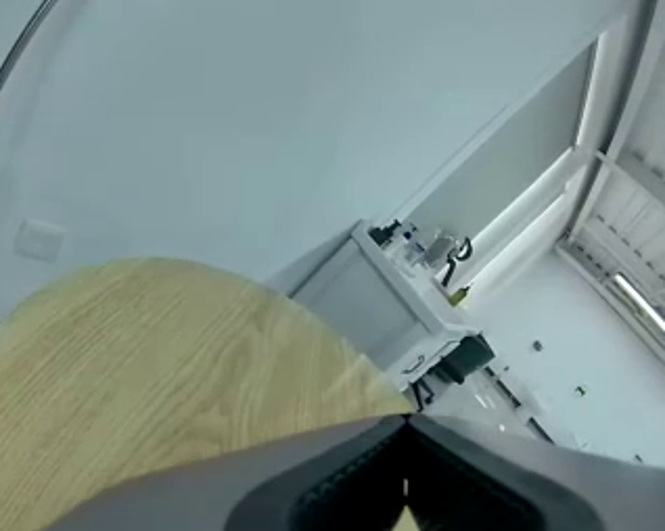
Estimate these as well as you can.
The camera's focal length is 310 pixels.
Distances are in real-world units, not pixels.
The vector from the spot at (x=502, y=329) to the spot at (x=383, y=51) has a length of 473.4 cm.
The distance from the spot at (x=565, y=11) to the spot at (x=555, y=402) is 495.5 cm.
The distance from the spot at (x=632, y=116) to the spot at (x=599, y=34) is 102.3 cm.
